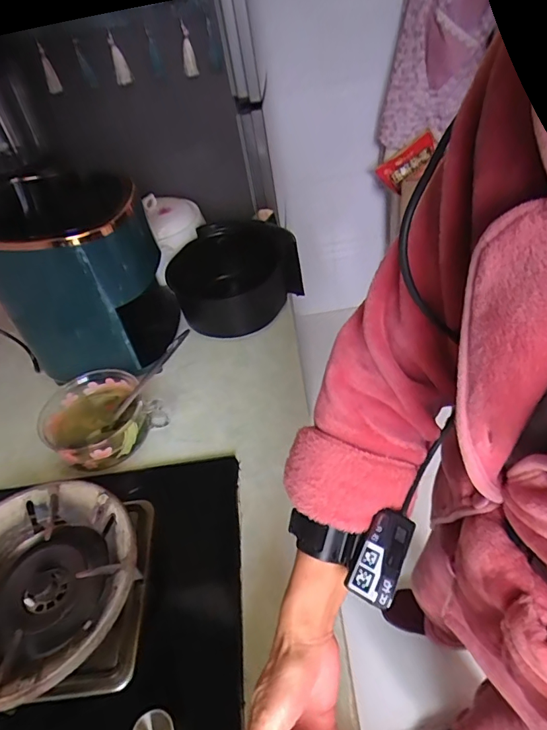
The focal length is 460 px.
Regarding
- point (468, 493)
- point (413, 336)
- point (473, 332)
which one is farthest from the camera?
point (468, 493)

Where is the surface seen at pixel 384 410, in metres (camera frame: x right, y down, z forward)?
(0.090, 0.037, 0.379)

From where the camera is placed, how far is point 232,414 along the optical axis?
2.327 feet

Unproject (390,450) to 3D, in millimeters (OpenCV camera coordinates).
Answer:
(95, 69, 376)

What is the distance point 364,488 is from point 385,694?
0.928 metres

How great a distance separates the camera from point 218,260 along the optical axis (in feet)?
3.033

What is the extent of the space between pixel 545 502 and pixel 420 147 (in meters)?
1.493

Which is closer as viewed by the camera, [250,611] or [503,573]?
[503,573]

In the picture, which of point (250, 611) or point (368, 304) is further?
point (250, 611)

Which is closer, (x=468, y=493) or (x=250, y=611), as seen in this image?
(x=468, y=493)

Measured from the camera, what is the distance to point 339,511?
0.361 m

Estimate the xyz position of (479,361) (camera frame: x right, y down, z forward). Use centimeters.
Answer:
(10.1, -0.2, 22.7)

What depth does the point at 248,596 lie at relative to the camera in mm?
523

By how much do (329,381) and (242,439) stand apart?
0.322 meters

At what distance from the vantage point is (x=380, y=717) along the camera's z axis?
100.2 cm

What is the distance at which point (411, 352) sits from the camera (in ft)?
1.081

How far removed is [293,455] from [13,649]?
36.0 centimetres

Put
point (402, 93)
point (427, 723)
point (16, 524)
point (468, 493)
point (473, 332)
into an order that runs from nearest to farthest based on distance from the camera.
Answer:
1. point (473, 332)
2. point (468, 493)
3. point (16, 524)
4. point (427, 723)
5. point (402, 93)

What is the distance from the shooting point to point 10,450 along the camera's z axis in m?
0.726

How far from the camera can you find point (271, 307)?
2.703ft

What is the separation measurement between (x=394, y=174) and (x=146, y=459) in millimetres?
1281

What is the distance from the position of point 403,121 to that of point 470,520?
1359 mm

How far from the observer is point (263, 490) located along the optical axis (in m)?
0.602
